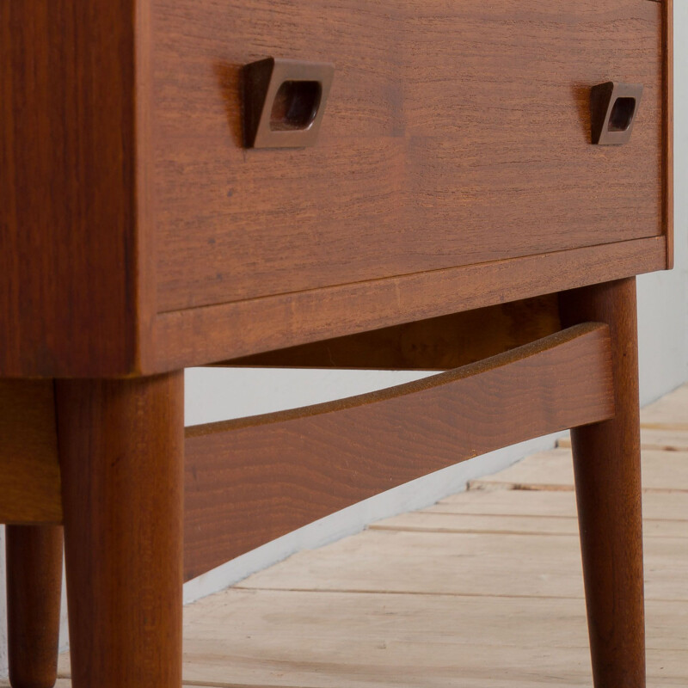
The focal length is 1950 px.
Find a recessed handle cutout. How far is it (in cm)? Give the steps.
Location: (284, 102)
Edges: (251, 147), (313, 62)
Size in pixels = sqrt((313 - 251)^2 + (147 - 62)^2) = 105 px
True size ≈ 5.5 cm
Depth = focal length * true size / size in pixels = 1950 * 5.5 / 105 = 102.1 cm
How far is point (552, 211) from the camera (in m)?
1.310
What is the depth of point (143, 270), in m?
0.909
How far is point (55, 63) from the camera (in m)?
0.898
